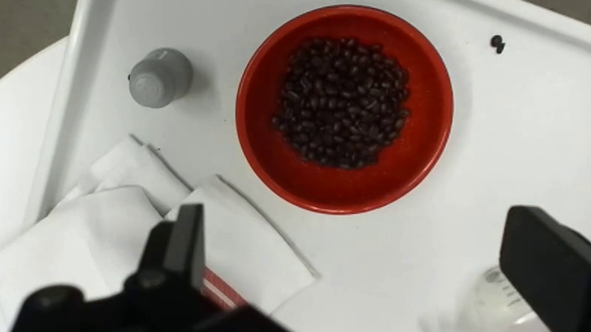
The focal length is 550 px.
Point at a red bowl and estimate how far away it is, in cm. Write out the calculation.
Position in the image: (325, 190)
Opposite edges: (236, 109), (452, 109)
Size in pixels = 452 − 236 = 216 px
Real size ≈ 16.2 cm
Depth = focal length × real size / size in pixels = 550 × 16.2 / 216 = 41.2 cm
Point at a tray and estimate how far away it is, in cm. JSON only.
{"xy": [587, 141], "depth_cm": 46.0}
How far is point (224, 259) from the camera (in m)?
0.508
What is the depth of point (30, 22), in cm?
124.1
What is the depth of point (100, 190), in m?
0.495
